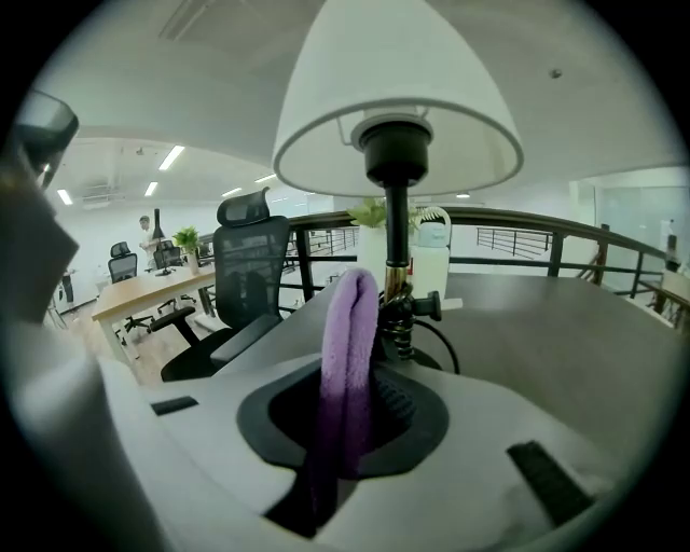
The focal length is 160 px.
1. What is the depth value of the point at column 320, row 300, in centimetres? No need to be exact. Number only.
41
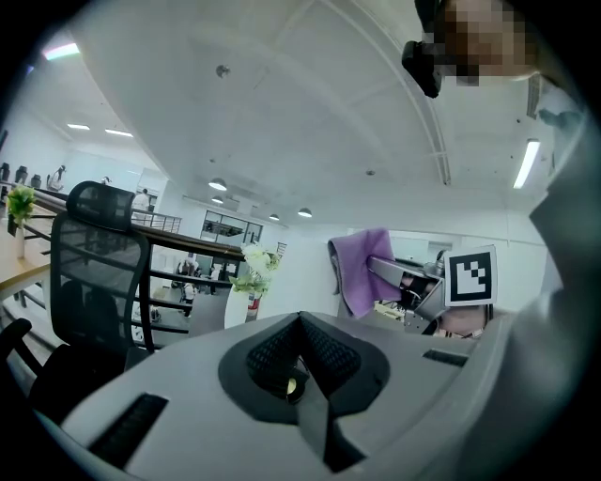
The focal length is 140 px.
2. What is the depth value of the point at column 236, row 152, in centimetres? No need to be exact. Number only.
321
